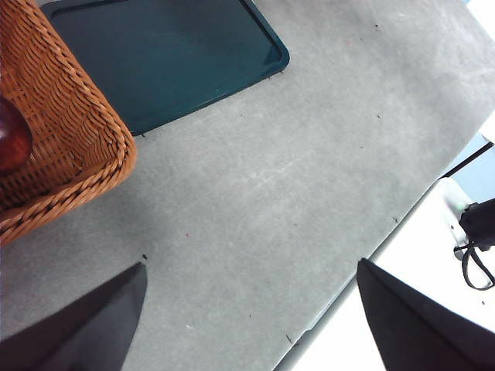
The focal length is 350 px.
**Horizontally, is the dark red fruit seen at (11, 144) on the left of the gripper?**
Yes.

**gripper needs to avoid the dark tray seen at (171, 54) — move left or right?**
Right.

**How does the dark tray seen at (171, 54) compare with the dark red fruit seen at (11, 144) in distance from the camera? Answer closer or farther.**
Farther.

